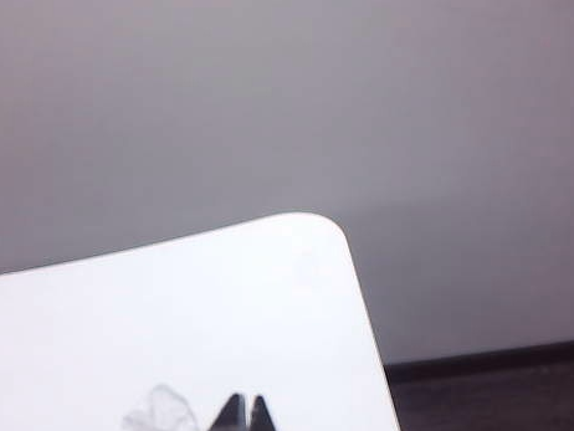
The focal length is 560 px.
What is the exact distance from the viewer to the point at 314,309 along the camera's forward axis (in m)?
0.418

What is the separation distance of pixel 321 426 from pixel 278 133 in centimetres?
49.5

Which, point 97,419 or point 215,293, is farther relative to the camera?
point 215,293

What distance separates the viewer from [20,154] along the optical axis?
30.54 inches

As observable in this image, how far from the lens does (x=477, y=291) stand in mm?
1008

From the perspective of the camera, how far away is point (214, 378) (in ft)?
1.247

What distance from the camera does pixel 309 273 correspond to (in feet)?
1.477

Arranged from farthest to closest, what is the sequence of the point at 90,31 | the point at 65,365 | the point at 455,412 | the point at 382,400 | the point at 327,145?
the point at 455,412
the point at 327,145
the point at 90,31
the point at 65,365
the point at 382,400

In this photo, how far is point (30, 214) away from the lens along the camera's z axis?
33.14 inches

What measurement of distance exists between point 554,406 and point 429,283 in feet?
1.376

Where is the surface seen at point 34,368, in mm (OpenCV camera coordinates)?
(-177, 106, 408)

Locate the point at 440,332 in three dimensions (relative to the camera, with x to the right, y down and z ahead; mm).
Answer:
(291, 221, 1080)

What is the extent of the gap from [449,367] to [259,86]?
0.747 metres

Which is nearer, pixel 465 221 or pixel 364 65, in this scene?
pixel 364 65

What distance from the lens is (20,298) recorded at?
469mm

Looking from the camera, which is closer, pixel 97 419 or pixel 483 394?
pixel 97 419

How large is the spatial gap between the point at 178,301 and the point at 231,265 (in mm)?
53

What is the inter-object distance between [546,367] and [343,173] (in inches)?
28.14

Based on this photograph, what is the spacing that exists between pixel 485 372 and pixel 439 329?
22.2 centimetres

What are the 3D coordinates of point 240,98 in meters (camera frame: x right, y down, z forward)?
(-0.062, -0.154, 0.739)

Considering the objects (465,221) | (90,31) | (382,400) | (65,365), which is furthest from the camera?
(465,221)

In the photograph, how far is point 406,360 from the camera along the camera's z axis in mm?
1098

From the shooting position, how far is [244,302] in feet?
1.426
